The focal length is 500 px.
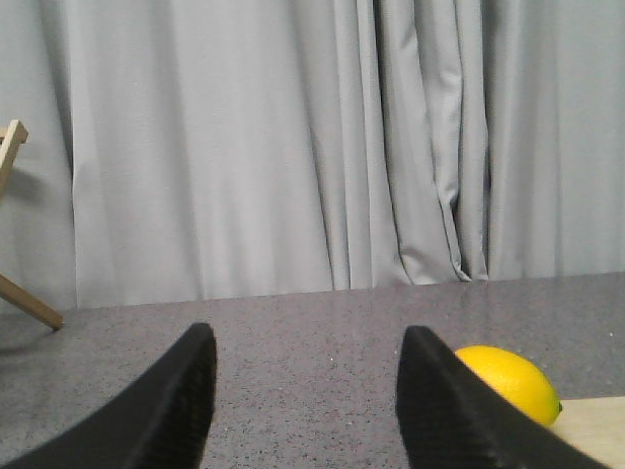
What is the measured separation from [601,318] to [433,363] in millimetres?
623

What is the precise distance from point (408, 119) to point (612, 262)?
0.391m

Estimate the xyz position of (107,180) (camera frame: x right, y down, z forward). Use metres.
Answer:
(-0.285, -0.075, 0.697)

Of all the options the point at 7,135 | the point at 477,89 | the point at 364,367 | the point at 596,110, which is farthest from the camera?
the point at 596,110

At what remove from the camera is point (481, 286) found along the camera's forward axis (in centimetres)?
74.2

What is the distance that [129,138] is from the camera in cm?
68.8

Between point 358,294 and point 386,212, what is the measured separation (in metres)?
0.128

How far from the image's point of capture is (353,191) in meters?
0.716

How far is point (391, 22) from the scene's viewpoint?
650 millimetres

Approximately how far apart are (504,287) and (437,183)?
182mm

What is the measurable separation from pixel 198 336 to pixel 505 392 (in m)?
0.325

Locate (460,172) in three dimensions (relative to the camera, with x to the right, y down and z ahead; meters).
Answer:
(0.210, -0.088, 0.708)

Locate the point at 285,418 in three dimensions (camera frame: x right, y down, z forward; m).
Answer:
(-0.025, 0.167, 0.462)

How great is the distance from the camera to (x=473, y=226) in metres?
0.729

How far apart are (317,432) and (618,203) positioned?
1.920 ft

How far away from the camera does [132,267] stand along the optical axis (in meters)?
0.733

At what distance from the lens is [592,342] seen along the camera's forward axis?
56.2cm

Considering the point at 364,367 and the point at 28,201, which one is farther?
the point at 28,201

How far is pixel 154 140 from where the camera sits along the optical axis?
69.3cm

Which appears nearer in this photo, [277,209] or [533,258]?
[277,209]

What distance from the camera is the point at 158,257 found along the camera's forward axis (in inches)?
28.91

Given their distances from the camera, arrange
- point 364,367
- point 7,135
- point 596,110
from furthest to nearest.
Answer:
point 596,110 → point 7,135 → point 364,367
